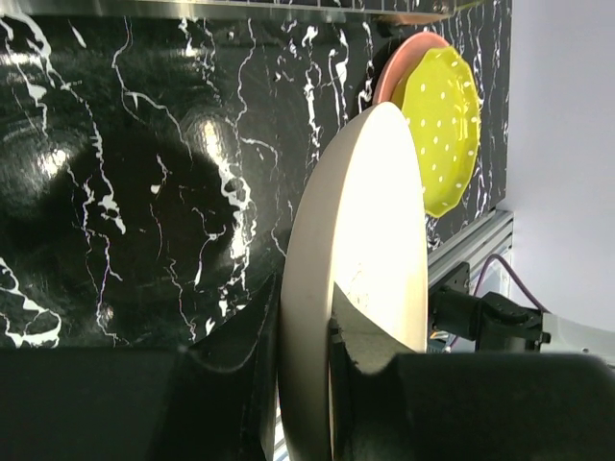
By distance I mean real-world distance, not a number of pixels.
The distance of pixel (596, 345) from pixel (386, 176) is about 15.0 inches.
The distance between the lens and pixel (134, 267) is 9.9 inches.
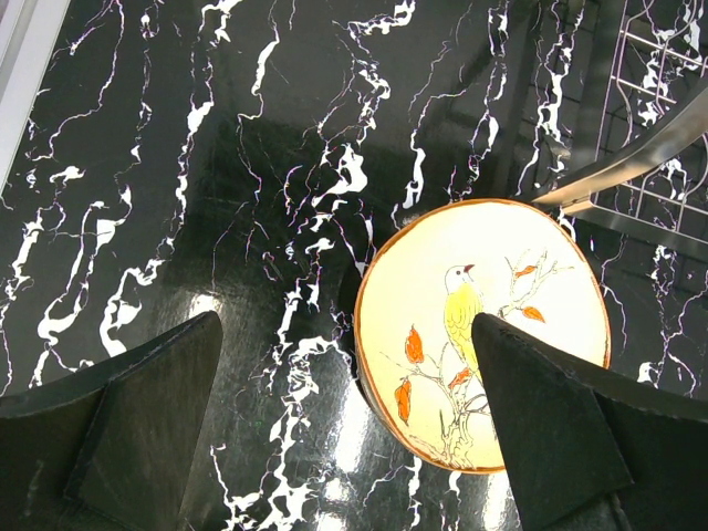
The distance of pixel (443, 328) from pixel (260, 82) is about 9.4 inches.
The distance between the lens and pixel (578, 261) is 13.1 inches.
